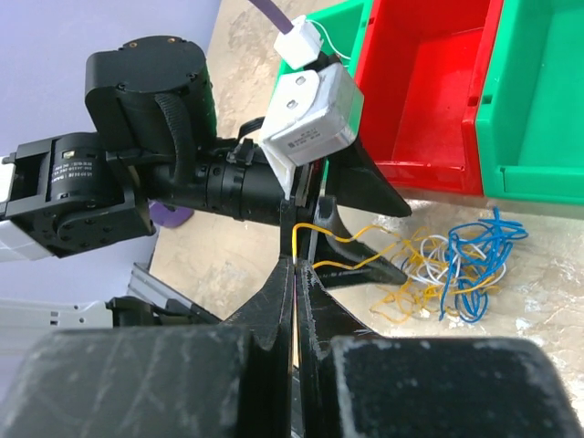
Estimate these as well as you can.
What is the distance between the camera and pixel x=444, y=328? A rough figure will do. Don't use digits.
thirty-one centimetres
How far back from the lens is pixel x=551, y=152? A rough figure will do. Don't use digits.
twenty-eight centimetres
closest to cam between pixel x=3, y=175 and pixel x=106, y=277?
pixel x=3, y=175
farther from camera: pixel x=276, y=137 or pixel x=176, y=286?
pixel x=176, y=286
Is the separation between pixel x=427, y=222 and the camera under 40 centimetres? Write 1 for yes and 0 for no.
1
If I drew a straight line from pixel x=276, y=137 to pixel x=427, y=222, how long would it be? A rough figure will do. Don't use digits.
twenty-one centimetres
